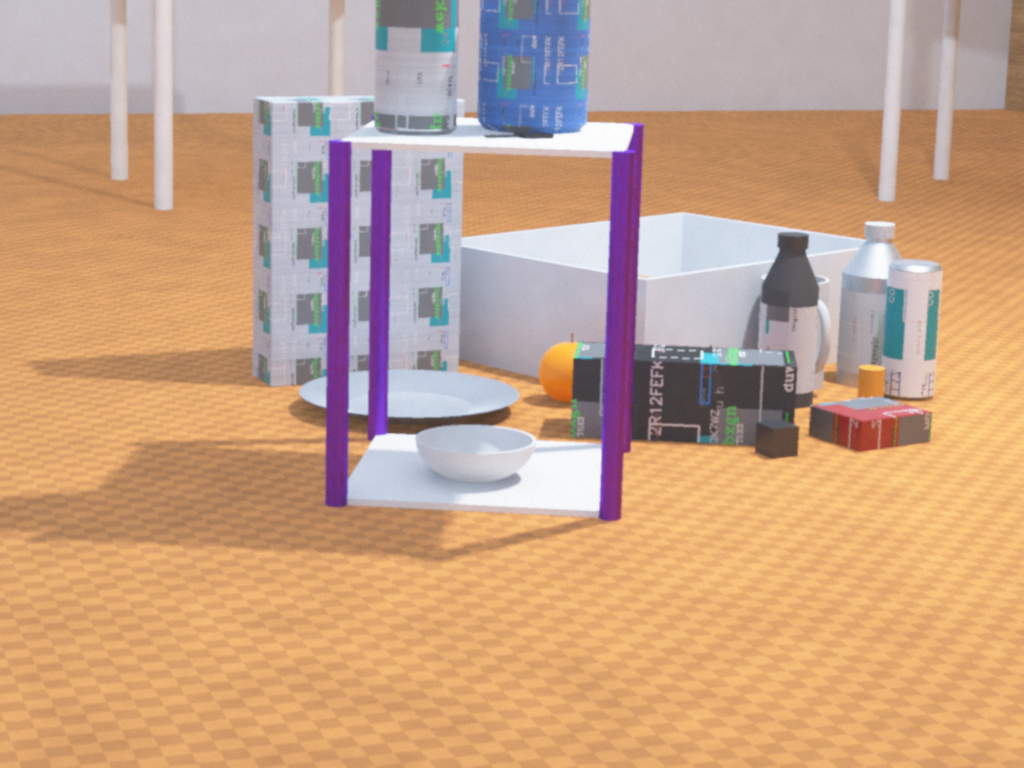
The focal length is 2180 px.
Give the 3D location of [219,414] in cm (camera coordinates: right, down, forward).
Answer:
(-27.0, 2.8, 201.0)

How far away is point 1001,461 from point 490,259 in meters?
0.59

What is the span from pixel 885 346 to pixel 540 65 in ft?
1.93

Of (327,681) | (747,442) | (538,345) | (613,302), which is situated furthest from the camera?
(538,345)

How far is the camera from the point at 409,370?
214.4 cm

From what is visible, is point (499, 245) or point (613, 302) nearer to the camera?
point (613, 302)

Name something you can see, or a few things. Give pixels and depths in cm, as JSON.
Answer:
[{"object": "bowl", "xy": [475, 439], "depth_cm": 183.2}, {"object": "cylinder", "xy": [870, 381], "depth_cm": 212.1}]

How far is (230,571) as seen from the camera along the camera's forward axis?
5.039 feet

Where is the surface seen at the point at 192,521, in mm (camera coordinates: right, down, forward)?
(-243, 105, 1658)

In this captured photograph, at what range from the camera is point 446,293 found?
86.20 inches

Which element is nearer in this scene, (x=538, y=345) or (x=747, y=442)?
(x=747, y=442)

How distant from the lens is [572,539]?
5.375 ft

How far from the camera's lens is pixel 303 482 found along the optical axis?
5.839ft

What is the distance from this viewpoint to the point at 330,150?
1.65 metres

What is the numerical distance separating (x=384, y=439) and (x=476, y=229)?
1.35 metres

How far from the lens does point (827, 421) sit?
196.8cm

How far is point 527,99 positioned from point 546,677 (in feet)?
1.87

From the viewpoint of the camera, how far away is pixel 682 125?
4.96 m
